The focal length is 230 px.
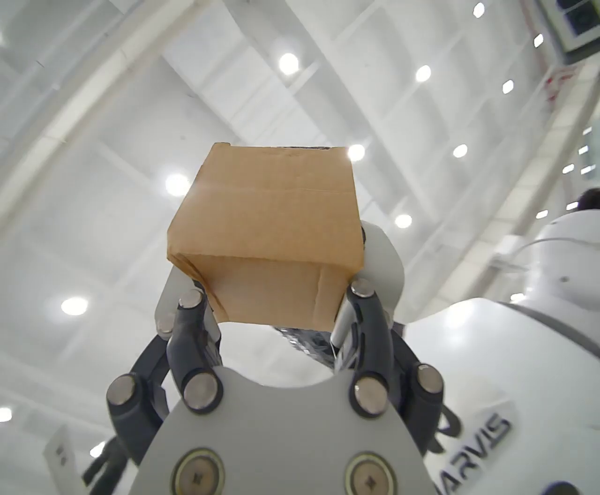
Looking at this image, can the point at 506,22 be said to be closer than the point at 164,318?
No

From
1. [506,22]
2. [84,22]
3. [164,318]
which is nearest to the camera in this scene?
[164,318]

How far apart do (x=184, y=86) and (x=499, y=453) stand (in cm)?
377.0

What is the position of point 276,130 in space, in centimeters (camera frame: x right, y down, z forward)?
(-26.3, -166.6, 332.7)

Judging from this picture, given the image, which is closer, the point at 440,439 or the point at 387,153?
the point at 440,439

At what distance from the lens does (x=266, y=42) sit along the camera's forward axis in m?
3.020

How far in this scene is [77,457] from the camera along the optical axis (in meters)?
3.261

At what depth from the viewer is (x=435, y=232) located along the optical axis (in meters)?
4.327

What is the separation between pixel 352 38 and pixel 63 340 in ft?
20.065

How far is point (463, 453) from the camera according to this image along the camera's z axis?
13.0 centimetres

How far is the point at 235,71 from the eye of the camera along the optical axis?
9.395ft

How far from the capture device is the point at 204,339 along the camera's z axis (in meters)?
0.077

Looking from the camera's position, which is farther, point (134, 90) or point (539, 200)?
point (539, 200)

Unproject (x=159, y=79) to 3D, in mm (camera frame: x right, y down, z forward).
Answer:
(-1677, -2029, 2682)

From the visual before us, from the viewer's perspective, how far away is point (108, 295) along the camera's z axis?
3.193 m

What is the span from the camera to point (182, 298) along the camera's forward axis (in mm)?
87

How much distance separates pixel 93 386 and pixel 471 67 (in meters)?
8.524

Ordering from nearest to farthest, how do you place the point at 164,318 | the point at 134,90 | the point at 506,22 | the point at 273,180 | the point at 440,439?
the point at 164,318, the point at 273,180, the point at 440,439, the point at 134,90, the point at 506,22

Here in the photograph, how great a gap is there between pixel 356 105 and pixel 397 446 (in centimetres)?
434.1

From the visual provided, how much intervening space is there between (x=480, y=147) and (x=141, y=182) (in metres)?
5.958

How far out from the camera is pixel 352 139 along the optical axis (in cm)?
396.2

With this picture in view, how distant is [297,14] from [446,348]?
420.0 centimetres

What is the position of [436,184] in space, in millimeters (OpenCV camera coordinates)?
(2754, -1124, 4290)
